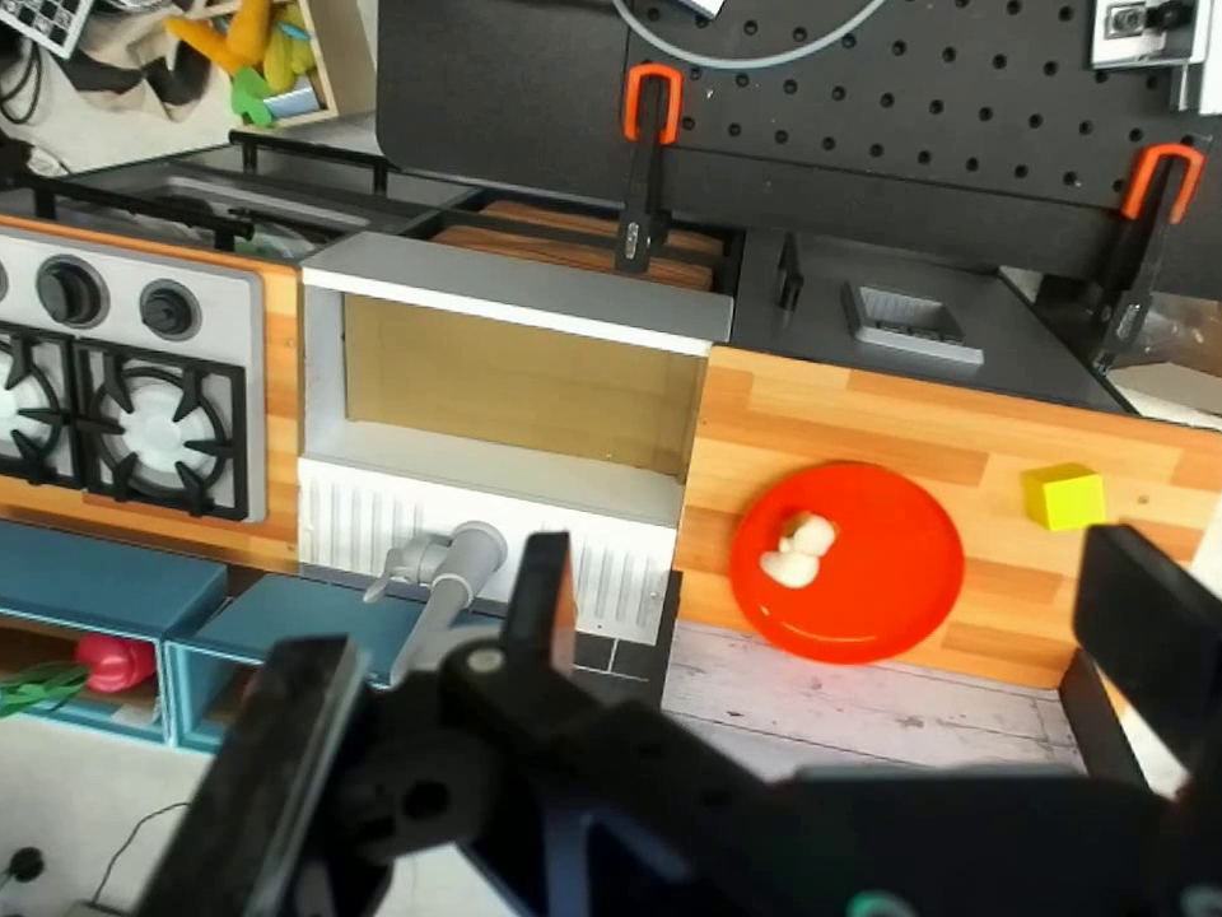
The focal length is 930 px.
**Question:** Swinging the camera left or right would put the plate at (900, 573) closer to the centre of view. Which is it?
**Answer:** right

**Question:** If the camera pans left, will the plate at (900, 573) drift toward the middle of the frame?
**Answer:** no

